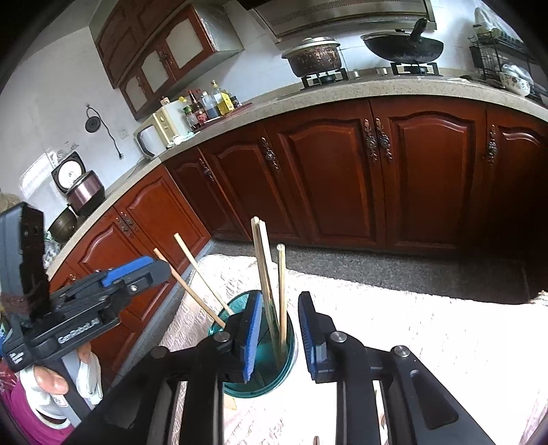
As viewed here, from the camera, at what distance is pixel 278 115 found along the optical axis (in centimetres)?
64.2

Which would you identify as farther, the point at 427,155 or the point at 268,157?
the point at 268,157

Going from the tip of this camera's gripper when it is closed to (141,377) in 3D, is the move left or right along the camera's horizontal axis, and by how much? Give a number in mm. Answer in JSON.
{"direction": "left", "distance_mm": 46}

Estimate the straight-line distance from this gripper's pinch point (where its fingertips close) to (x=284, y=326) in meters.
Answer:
0.062

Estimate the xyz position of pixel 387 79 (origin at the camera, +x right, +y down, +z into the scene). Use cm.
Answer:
(32.2, -47.5, 41.3)

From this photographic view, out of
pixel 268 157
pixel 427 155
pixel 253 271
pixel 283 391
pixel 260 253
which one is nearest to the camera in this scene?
pixel 260 253

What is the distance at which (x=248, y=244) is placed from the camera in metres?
1.423

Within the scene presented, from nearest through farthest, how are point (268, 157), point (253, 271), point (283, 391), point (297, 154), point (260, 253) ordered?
point (260, 253)
point (283, 391)
point (253, 271)
point (297, 154)
point (268, 157)

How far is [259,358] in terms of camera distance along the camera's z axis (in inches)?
9.19

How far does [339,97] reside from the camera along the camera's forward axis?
495 mm

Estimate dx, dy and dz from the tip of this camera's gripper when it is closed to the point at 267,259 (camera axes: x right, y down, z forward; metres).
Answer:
(-0.010, -0.020, 0.060)

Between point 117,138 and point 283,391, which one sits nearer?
point 283,391

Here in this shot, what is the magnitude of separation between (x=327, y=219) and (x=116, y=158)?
1.628m

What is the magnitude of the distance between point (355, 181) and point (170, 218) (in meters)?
1.081

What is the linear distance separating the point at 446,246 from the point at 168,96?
198.6cm

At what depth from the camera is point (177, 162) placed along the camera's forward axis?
104.4 cm

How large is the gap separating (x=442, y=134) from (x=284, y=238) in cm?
91.5

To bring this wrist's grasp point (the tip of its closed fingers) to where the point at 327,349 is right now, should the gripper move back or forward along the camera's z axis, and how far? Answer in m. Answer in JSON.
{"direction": "back", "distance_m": 0.058}

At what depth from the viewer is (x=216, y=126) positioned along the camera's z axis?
29.97 inches

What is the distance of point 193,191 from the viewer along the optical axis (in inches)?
46.74

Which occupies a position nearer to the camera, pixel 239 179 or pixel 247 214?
pixel 239 179

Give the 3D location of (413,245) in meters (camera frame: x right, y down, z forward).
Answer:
(0.591, 0.018, 0.780)

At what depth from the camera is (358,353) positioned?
6.2cm

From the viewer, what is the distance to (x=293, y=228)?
106.1cm

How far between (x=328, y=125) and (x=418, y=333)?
2.083 feet

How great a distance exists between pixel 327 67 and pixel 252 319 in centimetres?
87.6

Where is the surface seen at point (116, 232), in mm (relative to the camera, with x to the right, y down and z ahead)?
(-880, -52, 903)
